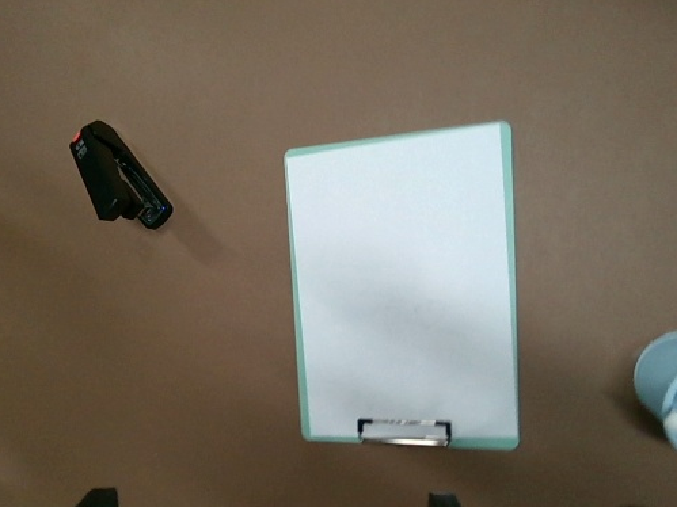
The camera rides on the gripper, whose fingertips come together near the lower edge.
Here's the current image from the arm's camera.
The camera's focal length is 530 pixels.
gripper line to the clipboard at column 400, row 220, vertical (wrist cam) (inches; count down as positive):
-4.3
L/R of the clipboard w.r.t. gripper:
right
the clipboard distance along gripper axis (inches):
14.4
